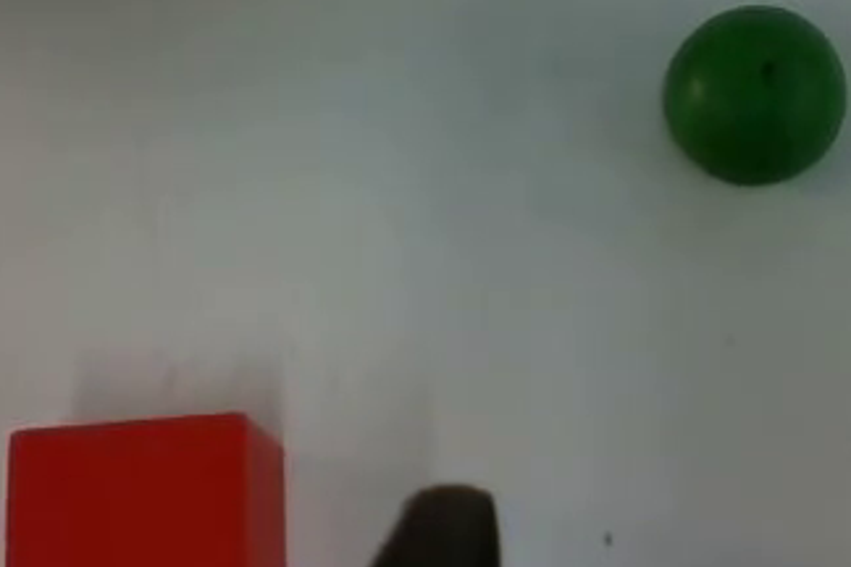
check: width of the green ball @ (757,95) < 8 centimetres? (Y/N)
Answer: Y
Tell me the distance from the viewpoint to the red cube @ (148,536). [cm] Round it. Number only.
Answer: 33
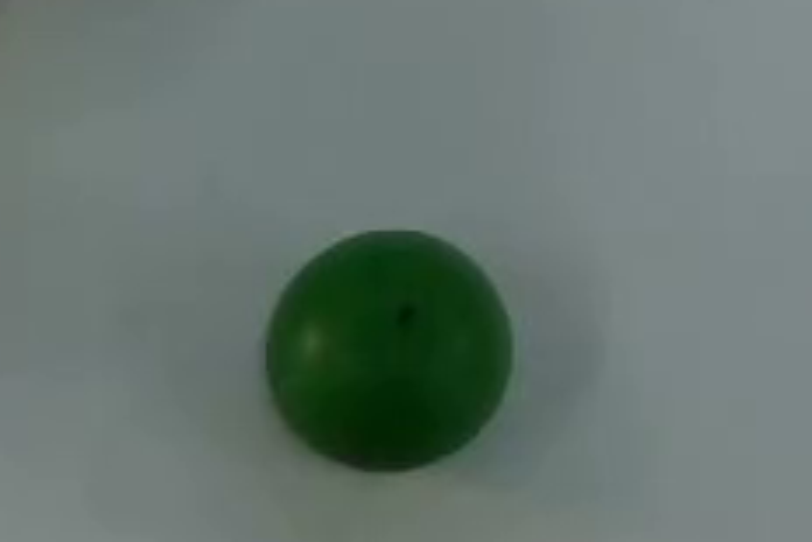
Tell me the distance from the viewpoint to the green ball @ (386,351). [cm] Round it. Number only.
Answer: 37
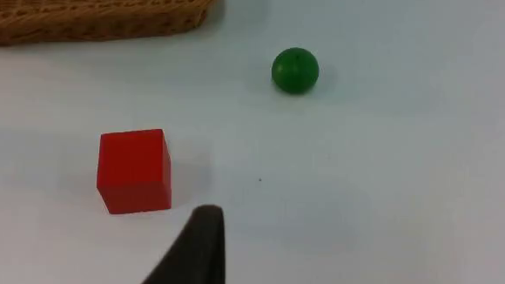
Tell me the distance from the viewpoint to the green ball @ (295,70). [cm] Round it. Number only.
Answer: 48
